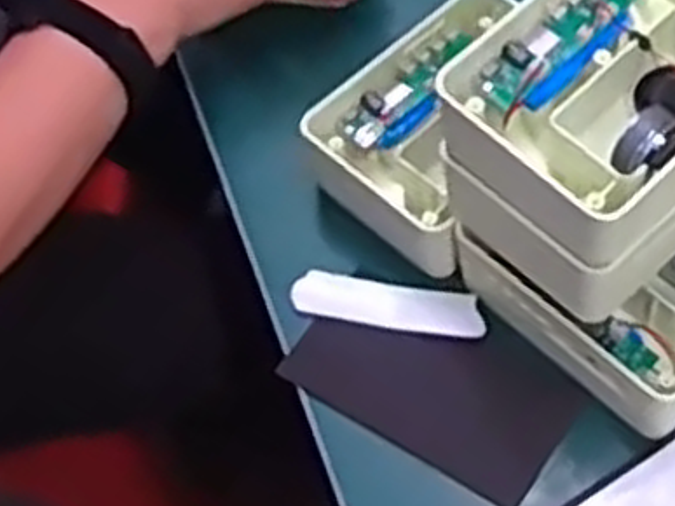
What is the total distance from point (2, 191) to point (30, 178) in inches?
0.60

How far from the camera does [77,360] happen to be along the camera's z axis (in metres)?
1.029

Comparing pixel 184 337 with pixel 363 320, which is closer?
pixel 363 320

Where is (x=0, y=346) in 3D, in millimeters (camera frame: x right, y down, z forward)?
(-257, 72, 979)

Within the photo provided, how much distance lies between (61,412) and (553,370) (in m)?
0.569

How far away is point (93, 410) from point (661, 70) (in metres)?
0.652

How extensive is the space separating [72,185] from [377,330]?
169 mm

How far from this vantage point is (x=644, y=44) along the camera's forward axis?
0.539 metres

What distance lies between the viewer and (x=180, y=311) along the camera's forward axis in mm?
1056

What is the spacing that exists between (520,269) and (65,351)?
1.757ft

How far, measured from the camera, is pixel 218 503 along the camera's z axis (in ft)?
3.772

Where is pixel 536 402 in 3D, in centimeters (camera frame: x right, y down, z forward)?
(9.6, 7.2, 59.1)

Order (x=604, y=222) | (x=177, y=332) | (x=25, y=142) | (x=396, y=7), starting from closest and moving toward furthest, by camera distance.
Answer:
(x=604, y=222) < (x=25, y=142) < (x=396, y=7) < (x=177, y=332)

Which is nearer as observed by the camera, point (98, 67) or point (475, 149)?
point (475, 149)

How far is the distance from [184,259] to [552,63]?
0.536 metres

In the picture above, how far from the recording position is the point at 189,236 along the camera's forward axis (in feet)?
3.351

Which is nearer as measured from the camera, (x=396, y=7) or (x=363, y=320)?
(x=363, y=320)

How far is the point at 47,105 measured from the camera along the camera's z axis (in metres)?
0.625

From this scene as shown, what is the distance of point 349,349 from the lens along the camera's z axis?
627 mm

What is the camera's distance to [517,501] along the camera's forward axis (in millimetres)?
575

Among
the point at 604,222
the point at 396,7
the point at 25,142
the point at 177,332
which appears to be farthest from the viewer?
the point at 177,332

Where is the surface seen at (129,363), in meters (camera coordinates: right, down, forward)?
(-0.172, 0.093, 1.056)

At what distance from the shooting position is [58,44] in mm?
642
